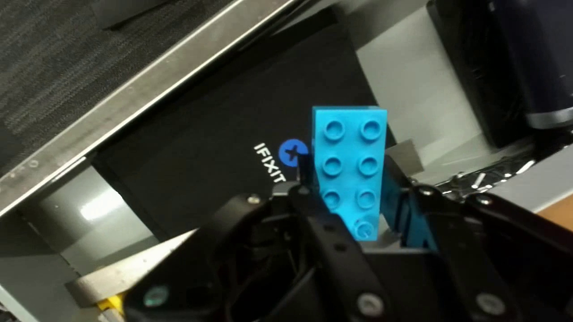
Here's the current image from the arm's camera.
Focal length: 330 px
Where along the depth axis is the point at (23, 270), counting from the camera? Seen from the camera, the point at (23, 270) lies at a depth of 271 mm.
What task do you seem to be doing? Moving a blue brick over a drawer
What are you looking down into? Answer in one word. Drawer
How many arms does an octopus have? An octopus has eight arms.
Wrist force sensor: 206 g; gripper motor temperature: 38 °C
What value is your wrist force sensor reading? My wrist force sensor is reading 206 g.
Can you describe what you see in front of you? I'm looking down at an open drawer while a bright blue toy brick with round studs is held in my black gripper. A black case marked IFIXIT lies in the drawer, with other dark items to its right. Dark grey carpet shows in the upper left corner.
